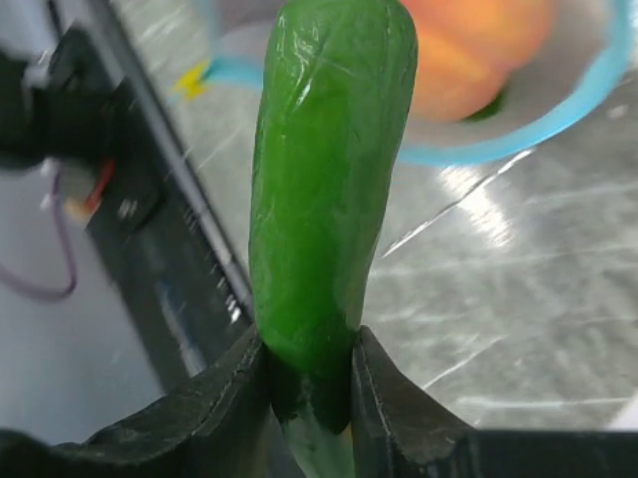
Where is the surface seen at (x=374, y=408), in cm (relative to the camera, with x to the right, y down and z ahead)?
(0.9, 2.7, 8.5)

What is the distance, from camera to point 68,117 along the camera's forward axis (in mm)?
440

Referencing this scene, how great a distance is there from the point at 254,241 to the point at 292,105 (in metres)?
0.03

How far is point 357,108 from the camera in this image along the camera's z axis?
100mm

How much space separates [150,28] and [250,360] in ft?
1.37

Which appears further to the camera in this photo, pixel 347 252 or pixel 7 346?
pixel 7 346

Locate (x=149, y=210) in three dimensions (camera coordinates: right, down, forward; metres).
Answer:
(-0.141, -0.024, 0.455)

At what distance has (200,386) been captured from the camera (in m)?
0.10

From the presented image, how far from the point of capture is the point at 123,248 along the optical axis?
48.9 cm

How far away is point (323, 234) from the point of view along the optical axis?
0.11 metres

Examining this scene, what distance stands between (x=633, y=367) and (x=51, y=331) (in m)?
0.55

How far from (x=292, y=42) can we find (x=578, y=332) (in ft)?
0.77

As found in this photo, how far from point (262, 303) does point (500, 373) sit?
0.22m

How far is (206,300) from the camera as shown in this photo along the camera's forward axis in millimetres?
430

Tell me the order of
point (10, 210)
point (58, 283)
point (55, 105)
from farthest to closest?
point (10, 210)
point (58, 283)
point (55, 105)

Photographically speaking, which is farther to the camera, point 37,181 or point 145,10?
point 37,181

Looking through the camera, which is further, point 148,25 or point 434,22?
point 148,25

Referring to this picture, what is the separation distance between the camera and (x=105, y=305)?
20.24 inches

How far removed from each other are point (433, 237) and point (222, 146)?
184 mm

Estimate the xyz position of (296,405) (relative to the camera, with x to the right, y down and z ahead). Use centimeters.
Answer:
(-0.5, 3.9, 12.5)

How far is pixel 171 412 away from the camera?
83 millimetres

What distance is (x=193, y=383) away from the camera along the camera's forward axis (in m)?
0.10

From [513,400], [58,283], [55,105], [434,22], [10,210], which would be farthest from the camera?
[10,210]
